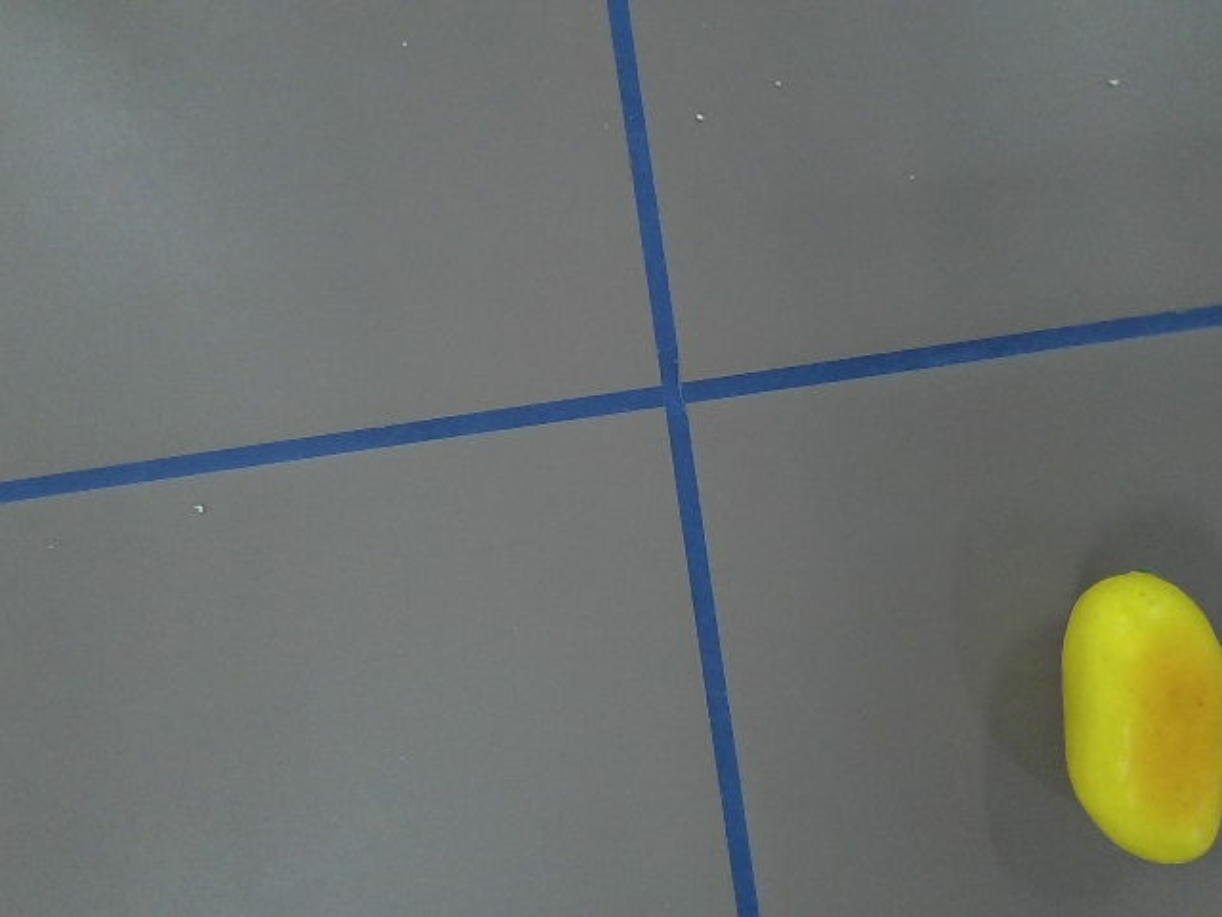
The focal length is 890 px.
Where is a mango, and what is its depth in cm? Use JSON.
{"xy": [1142, 719], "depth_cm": 36.2}
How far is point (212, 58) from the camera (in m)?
0.437
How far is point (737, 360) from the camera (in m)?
0.422
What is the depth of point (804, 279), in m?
0.420
